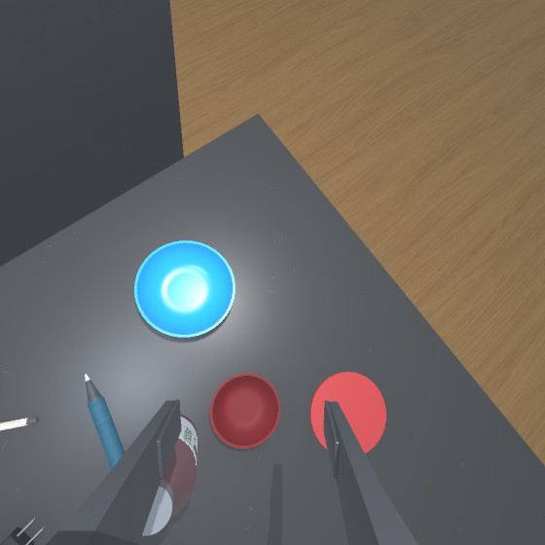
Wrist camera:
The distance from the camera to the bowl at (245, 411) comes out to 414 millimeters.
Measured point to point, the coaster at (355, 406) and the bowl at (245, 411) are 142 millimeters apart.
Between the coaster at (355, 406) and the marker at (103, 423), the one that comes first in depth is the marker.
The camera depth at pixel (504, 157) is 1612 millimeters.
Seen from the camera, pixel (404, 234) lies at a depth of 1416 millimeters.
